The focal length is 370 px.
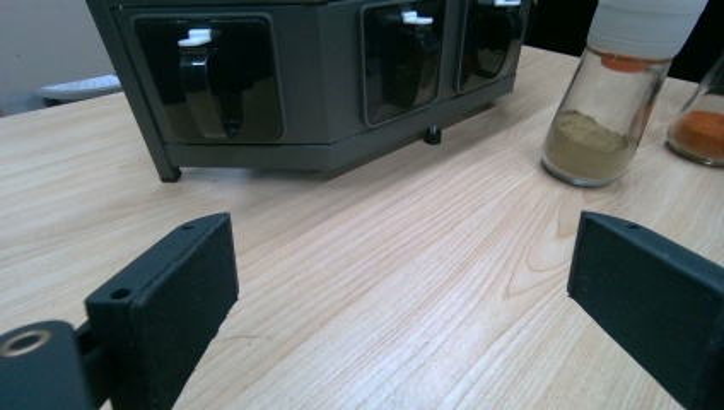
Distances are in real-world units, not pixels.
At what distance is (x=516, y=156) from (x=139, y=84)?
286 mm

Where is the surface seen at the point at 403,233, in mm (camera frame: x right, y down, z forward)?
(26, 17, 235)

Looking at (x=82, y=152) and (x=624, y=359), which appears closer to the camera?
(x=624, y=359)

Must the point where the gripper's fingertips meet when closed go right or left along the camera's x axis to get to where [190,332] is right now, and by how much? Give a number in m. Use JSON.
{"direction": "left", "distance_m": 0.044}

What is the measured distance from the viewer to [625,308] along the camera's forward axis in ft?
0.266

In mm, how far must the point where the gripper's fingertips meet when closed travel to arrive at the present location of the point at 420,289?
95

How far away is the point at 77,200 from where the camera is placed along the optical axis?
259 millimetres

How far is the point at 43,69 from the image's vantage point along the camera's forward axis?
121.1cm

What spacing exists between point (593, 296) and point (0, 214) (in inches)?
13.26

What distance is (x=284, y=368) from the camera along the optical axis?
162 millimetres

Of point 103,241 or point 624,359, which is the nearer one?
point 624,359

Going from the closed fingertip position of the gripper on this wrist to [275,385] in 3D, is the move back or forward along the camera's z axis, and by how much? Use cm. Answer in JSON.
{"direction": "forward", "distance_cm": 4.2}

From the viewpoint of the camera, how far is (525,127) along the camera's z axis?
0.360 m

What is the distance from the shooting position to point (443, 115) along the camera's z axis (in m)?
0.321

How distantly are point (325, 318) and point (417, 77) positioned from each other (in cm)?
16.6

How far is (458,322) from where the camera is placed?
18.2cm

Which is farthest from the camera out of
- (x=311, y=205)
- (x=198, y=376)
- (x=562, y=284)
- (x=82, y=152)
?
(x=82, y=152)

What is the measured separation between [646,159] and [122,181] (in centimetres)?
42.4

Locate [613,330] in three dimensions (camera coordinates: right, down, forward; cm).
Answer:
(5.8, 2.9, 8.5)

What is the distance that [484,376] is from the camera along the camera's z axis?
15.9cm

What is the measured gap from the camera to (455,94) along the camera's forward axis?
31.7cm

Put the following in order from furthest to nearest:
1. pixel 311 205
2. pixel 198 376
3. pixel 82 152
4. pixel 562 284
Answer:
1. pixel 82 152
2. pixel 311 205
3. pixel 562 284
4. pixel 198 376

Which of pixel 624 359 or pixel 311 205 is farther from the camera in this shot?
pixel 311 205

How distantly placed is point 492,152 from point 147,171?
284 millimetres

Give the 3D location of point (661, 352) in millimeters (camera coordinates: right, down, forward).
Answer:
(59, 29, 73)

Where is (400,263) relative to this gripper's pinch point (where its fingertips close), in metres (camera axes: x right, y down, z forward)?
(0.012, 0.026, 0.100)

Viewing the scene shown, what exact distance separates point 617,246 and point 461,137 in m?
0.271
